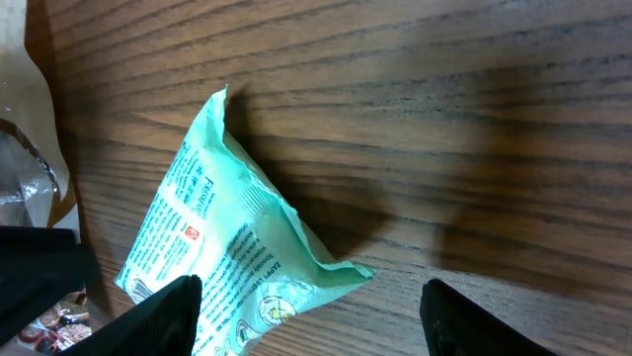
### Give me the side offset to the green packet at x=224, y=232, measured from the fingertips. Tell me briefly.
0.031 m to the left.

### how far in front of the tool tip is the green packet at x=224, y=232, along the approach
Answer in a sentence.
The green packet at x=224, y=232 is 0.021 m ahead.

